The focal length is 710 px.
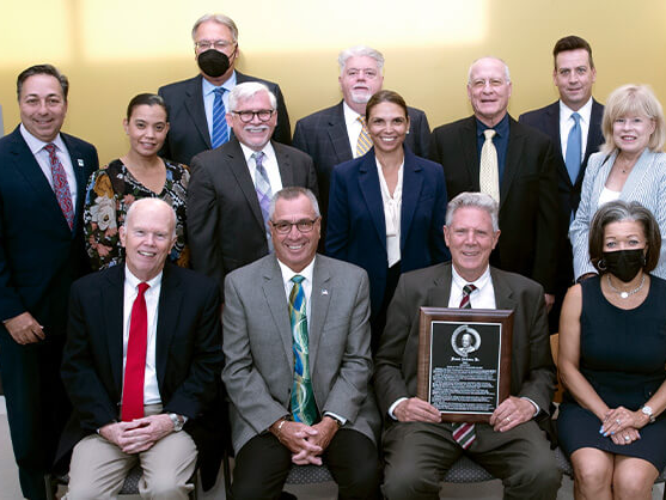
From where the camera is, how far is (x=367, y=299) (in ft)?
10.2

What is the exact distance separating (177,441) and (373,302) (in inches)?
45.7

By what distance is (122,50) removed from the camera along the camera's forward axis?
489cm

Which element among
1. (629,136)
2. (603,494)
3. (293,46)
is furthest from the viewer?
(293,46)

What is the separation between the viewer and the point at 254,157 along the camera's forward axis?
359 centimetres

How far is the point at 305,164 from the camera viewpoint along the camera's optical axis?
3.62 metres

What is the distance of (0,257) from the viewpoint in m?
3.32

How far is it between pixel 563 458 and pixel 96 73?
3.88 meters

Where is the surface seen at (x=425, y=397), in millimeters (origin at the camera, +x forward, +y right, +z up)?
(2922, 382, -612)

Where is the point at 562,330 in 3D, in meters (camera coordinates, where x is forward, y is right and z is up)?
(3.02, 0.99, -0.35)

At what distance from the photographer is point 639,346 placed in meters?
2.90

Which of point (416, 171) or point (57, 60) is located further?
point (57, 60)

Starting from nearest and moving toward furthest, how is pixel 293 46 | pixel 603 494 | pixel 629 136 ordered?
pixel 603 494 → pixel 629 136 → pixel 293 46

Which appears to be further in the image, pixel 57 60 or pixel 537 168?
pixel 57 60

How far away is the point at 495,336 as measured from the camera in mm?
2851

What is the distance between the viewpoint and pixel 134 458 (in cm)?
296

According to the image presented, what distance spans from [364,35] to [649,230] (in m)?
2.62

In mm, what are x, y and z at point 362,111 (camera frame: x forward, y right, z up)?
(3956, 168, 772)

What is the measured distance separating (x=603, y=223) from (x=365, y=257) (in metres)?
1.14

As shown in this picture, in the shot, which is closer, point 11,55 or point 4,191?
point 4,191

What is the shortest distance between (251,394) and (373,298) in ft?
2.83

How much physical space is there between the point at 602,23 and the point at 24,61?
3941 mm

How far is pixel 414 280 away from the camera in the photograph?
10.1 ft
